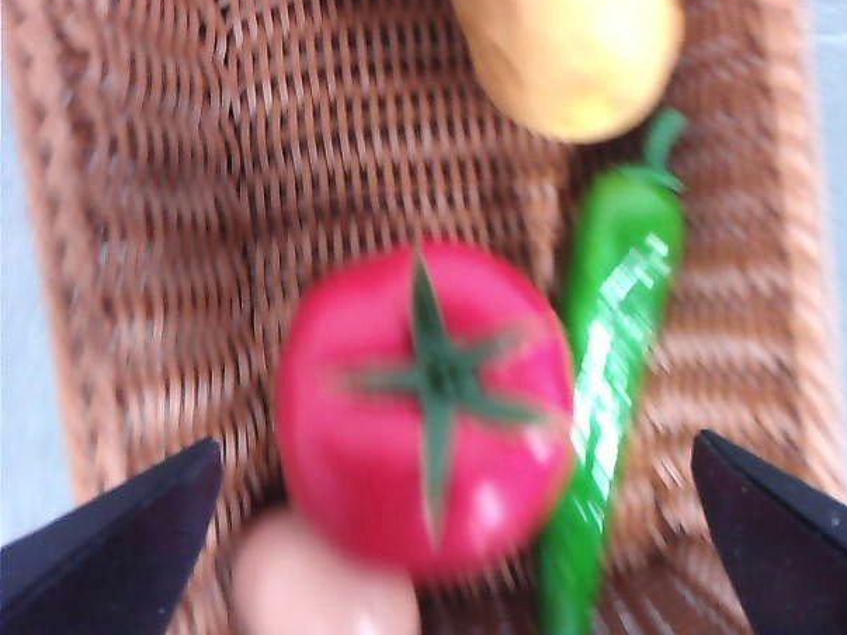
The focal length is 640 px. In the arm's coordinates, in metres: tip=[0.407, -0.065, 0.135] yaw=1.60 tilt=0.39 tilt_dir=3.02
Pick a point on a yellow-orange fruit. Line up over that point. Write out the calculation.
Yellow-orange fruit: at (569, 37)
Spot straight below the gripper: (458, 432)
Error right in the picture ≈ 0.031 m
Error up in the picture ≈ 0.099 m
Picture right, in the arm's axes = (cos(yaw), sin(yaw)) = (cos(1.60), sin(1.60)) = (-0.029, 1.000)
Picture up, in the arm's axes = (-sin(yaw), cos(yaw)) = (-1.000, -0.029)
Move = error right × picture right + error up × picture up = 0.031 × (-0.029, 1.000) + 0.099 × (-1.000, -0.029) = (-0.100, 0.028) m
Goal = tip + move = (0.407, -0.065) + (-0.100, 0.028) = (0.307, -0.037) m
Distance to move = √((-0.100)² + 0.028²) = 0.104 m
Lined up already (within 0.02 m)? 0.104 ≥ 0.02, so no
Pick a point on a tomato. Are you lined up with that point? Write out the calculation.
Tomato: at (422, 405)
Spot straight below the gripper: (458, 432)
Error right in the picture ≈ -0.008 m
Error up in the picture ≈ 0.006 m
Picture right, in the arm's axes = (cos(yaw), sin(yaw)) = (cos(1.60), sin(1.60)) = (-0.029, 1.000)
Picture up, in the arm's axes = (-sin(yaw), cos(yaw)) = (-1.000, -0.029)
Move = error right × picture right + error up × picture up = -0.008 × (-0.029, 1.000) + 0.006 × (-1.000, -0.029) = (-0.006, -0.008) m
Goal = tip + move = (0.407, -0.065) + (-0.006, -0.008) = (0.401, -0.073) m
Distance to move = √((-0.006)² + (-0.008)²) = 0.010 m
Lined up (within 0.02 m)? 0.010 < 0.02, so yes
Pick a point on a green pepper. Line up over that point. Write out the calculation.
Green pepper: at (611, 368)
Spot straight below the gripper: (458, 432)
Error right in the picture ≈ 0.049 m
Error up in the picture ≈ 0.010 m
Picture right, in the arm's axes = (cos(yaw), sin(yaw)) = (cos(1.60), sin(1.60)) = (-0.029, 1.000)
Picture up, in the arm's axes = (-sin(yaw), cos(yaw)) = (-1.000, -0.029)
Move = error right × picture right + error up × picture up = 0.049 × (-0.029, 1.000) + 0.010 × (-1.000, -0.029) = (-0.011, 0.049) m
Goal = tip + move = (0.407, -0.065) + (-0.011, 0.049) = (0.396, -0.016) m
Distance to move = √((-0.011)² + 0.049²) = 0.050 m
Lined up already (within 0.02 m)? 0.050 ≥ 0.02, so no
